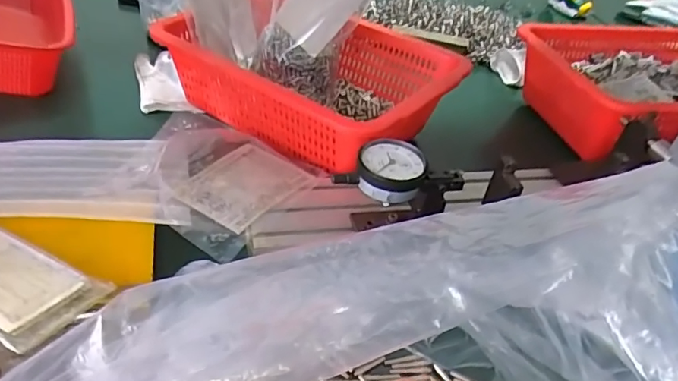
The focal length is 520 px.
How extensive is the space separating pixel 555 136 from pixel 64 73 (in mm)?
625

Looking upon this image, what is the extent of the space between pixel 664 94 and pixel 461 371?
47.5 centimetres

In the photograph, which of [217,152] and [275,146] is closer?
[217,152]

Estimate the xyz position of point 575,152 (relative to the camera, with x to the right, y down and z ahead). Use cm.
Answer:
(28.3, -4.4, 65.9)

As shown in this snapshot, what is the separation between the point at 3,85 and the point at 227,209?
1.105 feet

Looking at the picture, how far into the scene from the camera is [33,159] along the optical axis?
49.4 centimetres

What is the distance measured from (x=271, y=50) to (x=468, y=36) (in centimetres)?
40.6

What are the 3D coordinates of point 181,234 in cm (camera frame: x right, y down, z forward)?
(-13.1, 3.6, 42.6)

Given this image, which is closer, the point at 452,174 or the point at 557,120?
the point at 452,174

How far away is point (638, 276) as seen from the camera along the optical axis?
0.324 m

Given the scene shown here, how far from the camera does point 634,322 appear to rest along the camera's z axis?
1.079 ft

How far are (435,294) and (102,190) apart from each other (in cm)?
32.9

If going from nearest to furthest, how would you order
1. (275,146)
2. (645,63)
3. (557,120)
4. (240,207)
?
(240,207)
(275,146)
(557,120)
(645,63)

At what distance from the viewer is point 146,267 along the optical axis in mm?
394

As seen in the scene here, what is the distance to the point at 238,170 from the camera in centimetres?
49.3

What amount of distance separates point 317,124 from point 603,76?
0.430 m

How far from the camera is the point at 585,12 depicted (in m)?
1.099

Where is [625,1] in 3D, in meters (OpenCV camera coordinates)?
(0.667, -0.440, 1.304)

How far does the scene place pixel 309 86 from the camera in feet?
1.937

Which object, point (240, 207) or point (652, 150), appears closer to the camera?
point (240, 207)

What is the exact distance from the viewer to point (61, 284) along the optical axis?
1.135ft

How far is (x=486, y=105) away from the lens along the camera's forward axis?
81.4 cm

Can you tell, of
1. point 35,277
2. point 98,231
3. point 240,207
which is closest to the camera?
point 35,277
